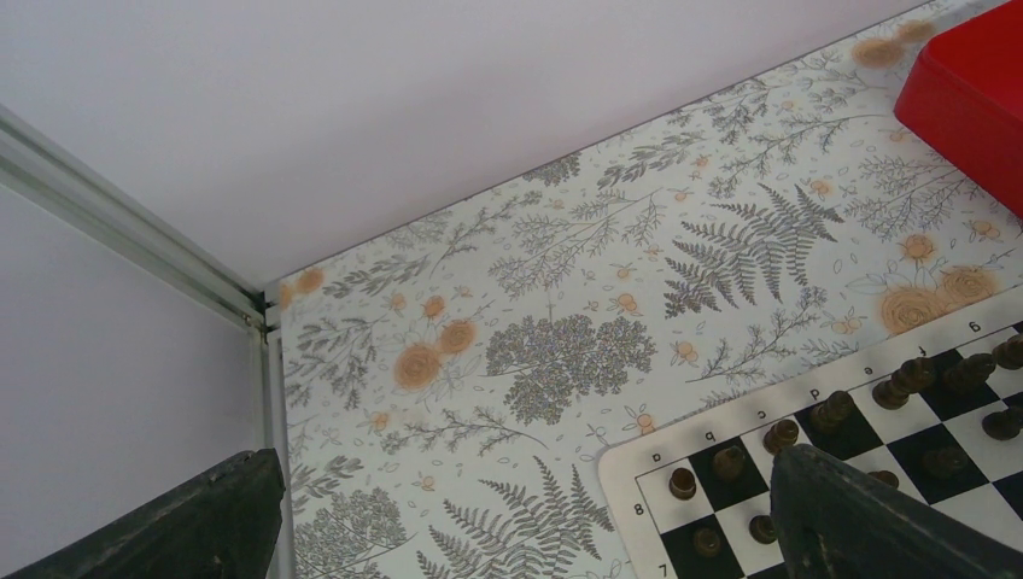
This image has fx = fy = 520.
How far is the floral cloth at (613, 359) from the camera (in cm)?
38.9
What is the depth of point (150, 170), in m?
0.406
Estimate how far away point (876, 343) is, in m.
0.348
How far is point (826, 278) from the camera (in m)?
0.379
